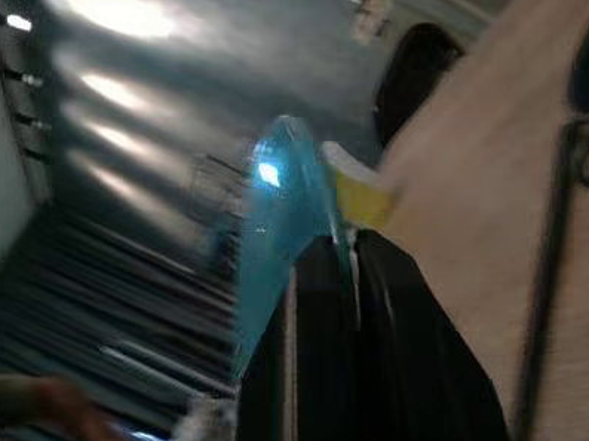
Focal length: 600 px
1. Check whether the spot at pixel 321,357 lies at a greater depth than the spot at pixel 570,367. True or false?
false
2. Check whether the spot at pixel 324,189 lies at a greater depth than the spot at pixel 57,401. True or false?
false
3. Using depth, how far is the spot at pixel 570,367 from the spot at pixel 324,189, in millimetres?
199
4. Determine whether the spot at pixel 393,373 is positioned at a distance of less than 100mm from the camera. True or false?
true
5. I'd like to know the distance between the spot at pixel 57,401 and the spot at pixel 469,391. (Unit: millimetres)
1029
